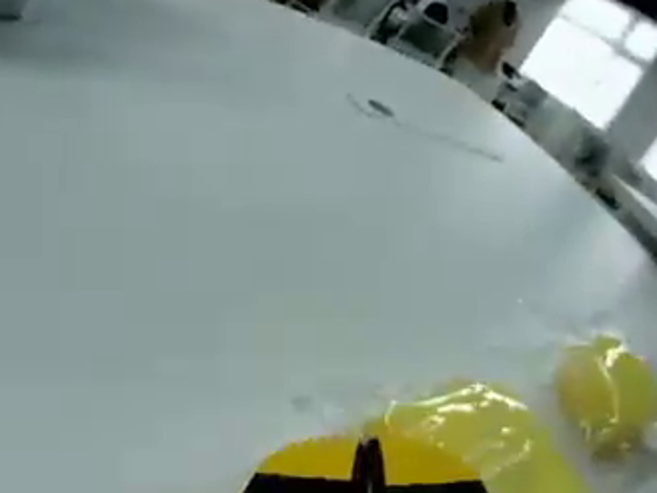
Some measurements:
What depth does the camera see the point located at (609, 391) at? Answer in a sentence.
The depth at the point located at (609, 391) is 19.9 cm.
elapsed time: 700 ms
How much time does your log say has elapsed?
700 ms
Are the camera and the point at (179, 425) separated by more than 20 cm?
no
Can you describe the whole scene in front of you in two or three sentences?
I'm looking over a large, pale tabletop that is mostly bare, with a thin, light-coloured item lying towards its far edge. Shiny yellow items that look wrapped in clear plastic are near the bottom right, by the yellow and black parts at the bottom edge. Beyond the table is a blurry room with bright windows.
How far is the point located at (609, 391) from the point at (179, 425)? Answer in a sentence.
The 3D distance between the point located at (609, 391) and the point at (179, 425) comes to 22.7 cm.
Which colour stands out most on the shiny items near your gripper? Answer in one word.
Yellow
Need depth of the point at (435, 11) from the camera. Answer in a sentence.
The point at (435, 11) appears at a camera distance of 277.9 cm.
